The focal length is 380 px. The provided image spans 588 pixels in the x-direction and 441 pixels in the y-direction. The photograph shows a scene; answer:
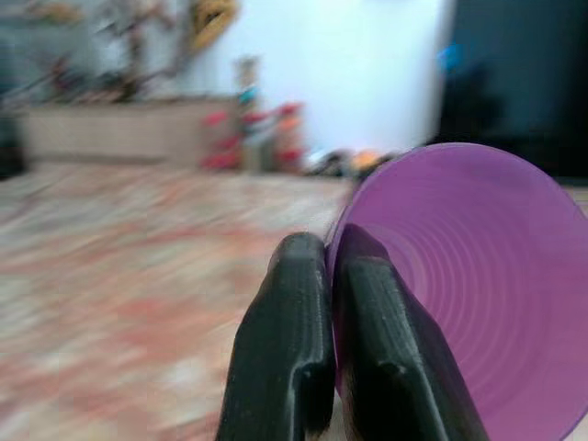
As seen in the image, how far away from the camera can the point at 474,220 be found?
124 mm

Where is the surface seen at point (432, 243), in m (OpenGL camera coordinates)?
(0.049, -0.008, -0.135)

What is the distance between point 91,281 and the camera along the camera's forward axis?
464 millimetres

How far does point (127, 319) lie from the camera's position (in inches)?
15.53

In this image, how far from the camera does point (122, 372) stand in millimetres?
328

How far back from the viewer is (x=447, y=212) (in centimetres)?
12.6

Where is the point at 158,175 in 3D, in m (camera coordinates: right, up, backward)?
(-0.347, 0.112, -0.929)

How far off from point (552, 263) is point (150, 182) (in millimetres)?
896

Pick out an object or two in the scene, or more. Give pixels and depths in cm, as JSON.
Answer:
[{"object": "purple bowl", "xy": [477, 285], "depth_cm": 12.9}]

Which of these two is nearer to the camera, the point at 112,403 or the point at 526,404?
the point at 526,404

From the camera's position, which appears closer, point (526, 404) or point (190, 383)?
point (526, 404)

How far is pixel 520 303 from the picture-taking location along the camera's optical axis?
11.9 cm

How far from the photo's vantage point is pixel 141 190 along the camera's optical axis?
2.789 ft

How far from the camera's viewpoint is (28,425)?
0.277 m

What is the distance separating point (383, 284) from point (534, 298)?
3.05 inches

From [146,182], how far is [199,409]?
2.316 feet

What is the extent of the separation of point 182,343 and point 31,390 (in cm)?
12.3

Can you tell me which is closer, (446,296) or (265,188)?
(446,296)
